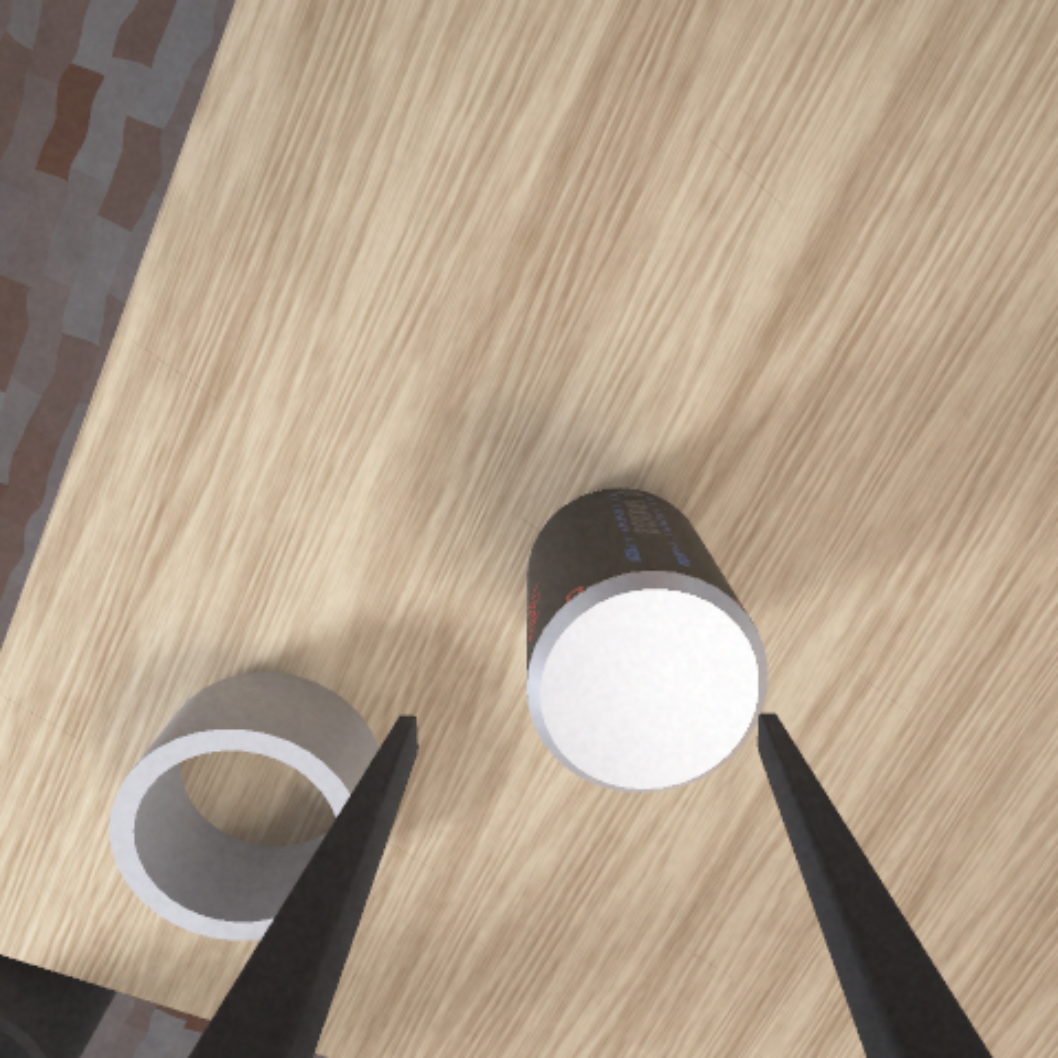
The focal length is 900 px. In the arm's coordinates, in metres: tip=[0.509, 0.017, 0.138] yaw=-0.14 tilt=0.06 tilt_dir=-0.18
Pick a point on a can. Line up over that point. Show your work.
Can: pixel (638, 646)
Where the gripper would land: (556, 482)
Error right in the picture ≈ 0.020 m
Error up in the picture ≈ -0.023 m
Picture right, in the arm's axes = (cos(yaw), sin(yaw)) = (cos(-0.14), sin(-0.14)) = (0.990, -0.140)
Picture up, in the arm's axes = (-sin(yaw), cos(yaw)) = (0.140, 0.990)
Move = error right · picture right + error up · picture up = 0.020 · (0.990, -0.140) + (-0.023) · (0.140, 0.990) = (0.017, -0.026) m
Target = tip + move = (0.509, 0.017) + (0.017, -0.026) = (0.526, -0.009) m
Length of the move = √(0.017² + (-0.026)²) = 0.031 m
Lined up to begin with (within 0.02 m)? 0.031 ≥ 0.02, so no
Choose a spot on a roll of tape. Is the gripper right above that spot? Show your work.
Roll of tape: pixel (197, 851)
Where the gripper would land: (556, 482)
Error right in the picture ≈ -0.152 m
Error up in the picture ≈ -0.151 m
Picture right, in the arm's axes = (cos(yaw), sin(yaw)) = (cos(-0.14), sin(-0.14)) = (0.990, -0.140)
Picture up, in the arm's axes = (-sin(yaw), cos(yaw)) = (0.140, 0.990)
Move = error right · picture right + error up · picture up = -0.152 · (0.990, -0.140) + (-0.151) · (0.140, 0.990) = (-0.172, -0.128) m
Target = tip + move = (0.509, 0.017) + (-0.172, -0.128) = (0.337, -0.111) m
Length of the move = √((-0.172)² + (-0.128)²) = 0.214 m
Lined up (within 0.02 m)? 0.214 ≥ 0.02, so no
